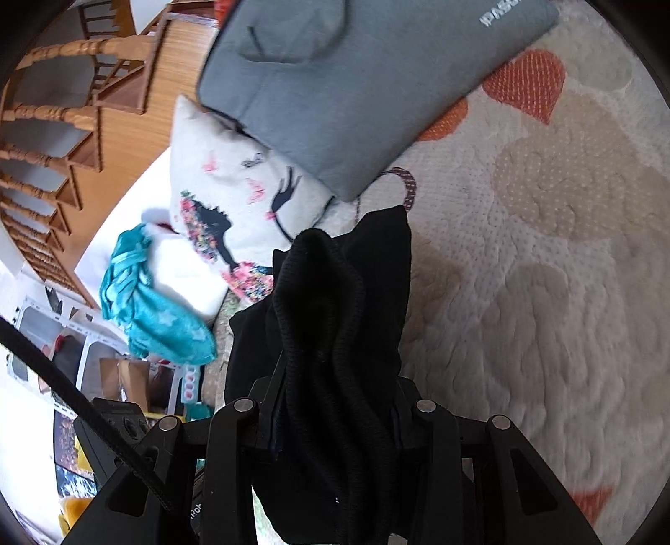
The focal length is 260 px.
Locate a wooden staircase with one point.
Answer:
(66,114)

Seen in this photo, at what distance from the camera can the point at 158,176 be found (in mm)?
560

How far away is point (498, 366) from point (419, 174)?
18.1 cm

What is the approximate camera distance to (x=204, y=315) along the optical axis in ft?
2.33

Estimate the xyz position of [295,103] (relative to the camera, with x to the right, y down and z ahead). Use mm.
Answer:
(-41, -215, 240)

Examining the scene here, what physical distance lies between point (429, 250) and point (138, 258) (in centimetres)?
74.6

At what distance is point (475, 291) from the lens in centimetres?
14.4

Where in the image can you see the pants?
(327, 302)

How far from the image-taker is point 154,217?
0.71 m

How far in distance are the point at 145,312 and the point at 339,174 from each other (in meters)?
0.66

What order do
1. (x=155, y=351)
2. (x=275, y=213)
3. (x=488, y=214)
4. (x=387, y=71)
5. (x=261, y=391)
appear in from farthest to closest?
(x=155, y=351) > (x=275, y=213) > (x=387, y=71) > (x=488, y=214) > (x=261, y=391)

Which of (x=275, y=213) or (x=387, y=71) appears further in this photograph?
(x=275, y=213)

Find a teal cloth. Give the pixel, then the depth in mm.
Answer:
(155, 306), 616 mm

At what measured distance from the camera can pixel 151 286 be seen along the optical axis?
24.27 inches

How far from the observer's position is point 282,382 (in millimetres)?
90

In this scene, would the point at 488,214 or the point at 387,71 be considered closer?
the point at 488,214

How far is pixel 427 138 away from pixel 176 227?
570 mm

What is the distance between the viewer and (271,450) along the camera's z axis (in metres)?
0.06

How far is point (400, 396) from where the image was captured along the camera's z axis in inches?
3.33

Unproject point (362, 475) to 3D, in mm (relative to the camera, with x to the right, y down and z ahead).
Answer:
(10, 58, 65)
